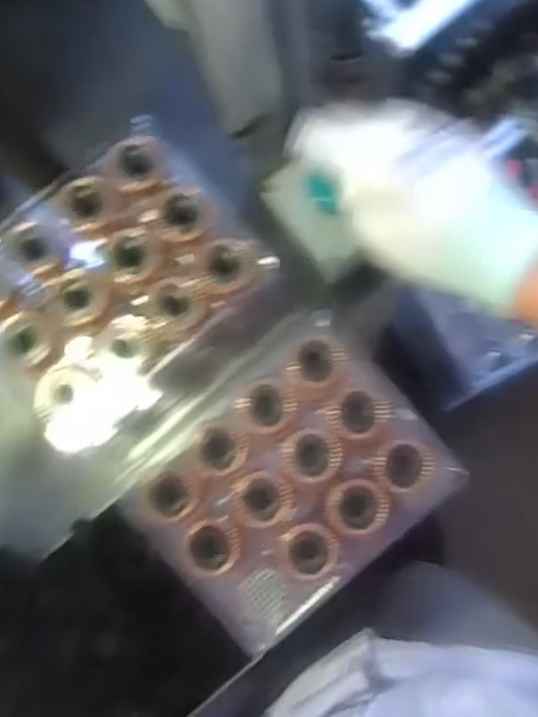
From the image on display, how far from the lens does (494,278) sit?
36.2 cm

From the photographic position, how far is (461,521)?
3.543 ft

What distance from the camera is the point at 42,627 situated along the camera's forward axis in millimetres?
553

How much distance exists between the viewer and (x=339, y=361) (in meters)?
0.50

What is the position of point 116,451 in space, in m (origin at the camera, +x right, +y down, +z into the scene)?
(-0.116, 0.074, 0.573)

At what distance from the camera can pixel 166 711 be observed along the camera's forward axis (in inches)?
21.84

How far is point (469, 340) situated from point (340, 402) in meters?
0.41

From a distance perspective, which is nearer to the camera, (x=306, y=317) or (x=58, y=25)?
(x=306, y=317)

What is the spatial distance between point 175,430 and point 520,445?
2.055ft

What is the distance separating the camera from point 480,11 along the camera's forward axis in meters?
0.54

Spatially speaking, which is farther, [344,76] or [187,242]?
[344,76]

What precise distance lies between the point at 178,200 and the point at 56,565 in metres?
0.29

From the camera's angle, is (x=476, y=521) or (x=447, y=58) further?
(x=476, y=521)

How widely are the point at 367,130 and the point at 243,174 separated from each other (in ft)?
0.84

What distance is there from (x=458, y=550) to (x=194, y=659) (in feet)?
2.03

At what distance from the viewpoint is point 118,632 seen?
0.55 meters

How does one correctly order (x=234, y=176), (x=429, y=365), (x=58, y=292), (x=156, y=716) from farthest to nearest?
(x=429, y=365), (x=234, y=176), (x=156, y=716), (x=58, y=292)

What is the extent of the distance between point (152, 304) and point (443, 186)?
0.22 meters

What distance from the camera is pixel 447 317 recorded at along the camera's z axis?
2.808ft

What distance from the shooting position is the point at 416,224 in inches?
14.96

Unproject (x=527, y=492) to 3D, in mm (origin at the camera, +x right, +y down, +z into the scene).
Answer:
(378, 197, 1005)

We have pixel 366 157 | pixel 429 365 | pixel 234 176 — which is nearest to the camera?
pixel 366 157

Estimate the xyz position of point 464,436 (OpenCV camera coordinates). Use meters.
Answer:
(0.303, 0.122, 1.073)
